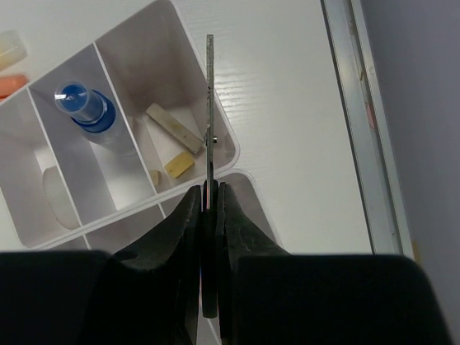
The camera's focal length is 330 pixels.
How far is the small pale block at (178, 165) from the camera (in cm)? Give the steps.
Physical size ≈ 2.4 cm
Opposite edges: (168, 173), (192, 155)
Size in the image = sqrt((192 - 168)^2 + (173 - 155)^2) = 30 px
Distance = focal length * physical size / size in the image = 330 * 2.4 / 30 = 26.4 cm
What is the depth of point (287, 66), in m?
0.308
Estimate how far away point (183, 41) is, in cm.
17.4
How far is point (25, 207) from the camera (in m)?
0.225
